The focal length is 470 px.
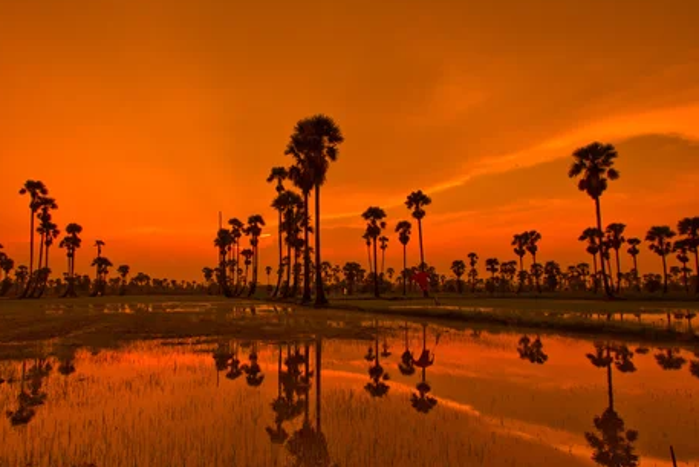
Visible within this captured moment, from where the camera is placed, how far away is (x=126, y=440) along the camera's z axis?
857 cm

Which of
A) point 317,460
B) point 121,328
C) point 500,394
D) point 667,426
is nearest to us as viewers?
point 317,460

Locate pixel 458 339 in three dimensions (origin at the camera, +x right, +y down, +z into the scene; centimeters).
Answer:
(591, 586, 2623)

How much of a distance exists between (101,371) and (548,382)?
1461 centimetres

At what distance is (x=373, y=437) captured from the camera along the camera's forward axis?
926cm

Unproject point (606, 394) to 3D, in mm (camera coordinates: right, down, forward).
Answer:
(6977, 4419, 13278)

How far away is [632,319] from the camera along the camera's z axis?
34.2 metres

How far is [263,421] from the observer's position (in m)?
10.1

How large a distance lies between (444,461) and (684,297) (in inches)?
2959

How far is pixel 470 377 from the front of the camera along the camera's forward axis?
1570 cm

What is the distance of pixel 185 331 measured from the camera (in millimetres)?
29210

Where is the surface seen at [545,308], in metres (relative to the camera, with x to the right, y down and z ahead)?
(19.41, 7.60, 48.38)

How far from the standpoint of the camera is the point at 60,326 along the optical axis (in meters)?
30.5

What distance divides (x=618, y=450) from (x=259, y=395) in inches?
324

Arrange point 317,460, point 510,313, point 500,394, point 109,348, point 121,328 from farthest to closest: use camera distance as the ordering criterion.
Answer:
point 510,313, point 121,328, point 109,348, point 500,394, point 317,460

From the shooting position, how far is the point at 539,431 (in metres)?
9.94

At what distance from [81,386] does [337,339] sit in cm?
1438

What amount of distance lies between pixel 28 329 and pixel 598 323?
35503 mm

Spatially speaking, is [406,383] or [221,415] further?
[406,383]

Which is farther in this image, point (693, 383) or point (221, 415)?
point (693, 383)

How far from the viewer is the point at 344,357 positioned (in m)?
19.6

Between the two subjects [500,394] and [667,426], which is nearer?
[667,426]

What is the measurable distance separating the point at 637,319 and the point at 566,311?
9058mm
